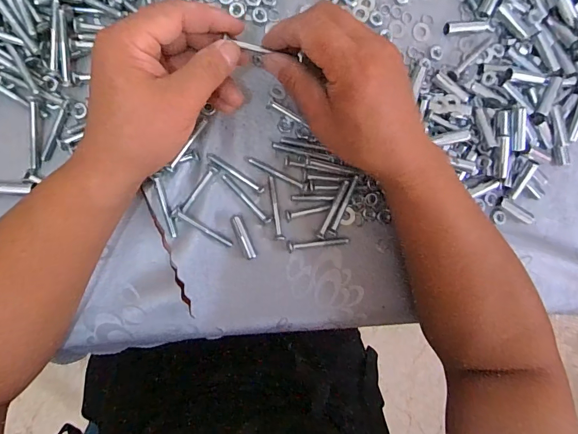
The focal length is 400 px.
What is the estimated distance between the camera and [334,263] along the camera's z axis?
0.360 m

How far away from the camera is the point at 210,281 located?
0.344m

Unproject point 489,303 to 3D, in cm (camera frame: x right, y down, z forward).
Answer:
(15.5, 6.6, 30.0)

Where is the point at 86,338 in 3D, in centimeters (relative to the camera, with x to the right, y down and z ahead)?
(-16.7, 10.1, 33.2)

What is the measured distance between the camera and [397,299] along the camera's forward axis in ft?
1.198

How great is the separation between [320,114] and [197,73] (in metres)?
0.086

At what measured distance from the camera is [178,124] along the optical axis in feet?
0.844

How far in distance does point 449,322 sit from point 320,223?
0.139m

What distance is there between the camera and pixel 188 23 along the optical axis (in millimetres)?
252

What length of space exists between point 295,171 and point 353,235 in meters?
0.080

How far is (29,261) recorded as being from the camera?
0.865 ft

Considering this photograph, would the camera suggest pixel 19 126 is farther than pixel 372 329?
No

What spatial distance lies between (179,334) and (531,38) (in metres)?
0.420

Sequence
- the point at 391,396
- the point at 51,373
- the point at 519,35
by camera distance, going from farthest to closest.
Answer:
1. the point at 391,396
2. the point at 51,373
3. the point at 519,35

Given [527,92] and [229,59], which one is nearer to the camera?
[229,59]

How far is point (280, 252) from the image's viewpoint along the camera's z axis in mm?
355

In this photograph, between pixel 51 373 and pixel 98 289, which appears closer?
pixel 98 289

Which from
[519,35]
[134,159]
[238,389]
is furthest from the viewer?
[238,389]

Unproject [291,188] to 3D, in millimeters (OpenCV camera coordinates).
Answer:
(3, -25, 351)

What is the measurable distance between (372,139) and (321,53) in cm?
6.5

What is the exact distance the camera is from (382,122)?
0.262 meters

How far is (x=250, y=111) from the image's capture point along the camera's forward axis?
347 millimetres

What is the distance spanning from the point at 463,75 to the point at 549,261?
0.202 meters
